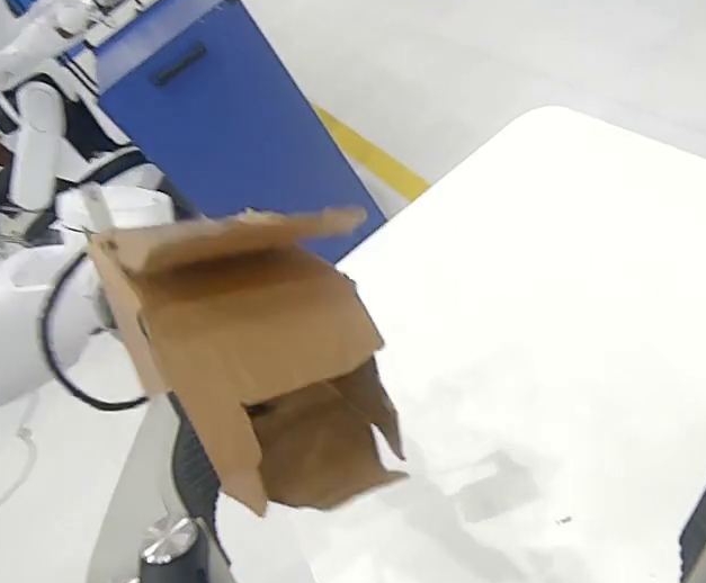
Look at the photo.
Question: Which sits in front relative to the camera, the spot at (338, 525) or the spot at (276, 120)?
Answer: The spot at (338, 525).

Question: In this picture, how far from the camera is the spot at (494, 61)? Measure in centimeters.
Answer: 238 centimeters.

Question: What's the straight distance from the spot at (521, 385) over to the spot at (667, 150)? Measure in centimeters.
Answer: 35 centimeters.

Question: The spot at (521, 385) closer than 30 centimeters to the lens? Answer yes or no.
Answer: No.

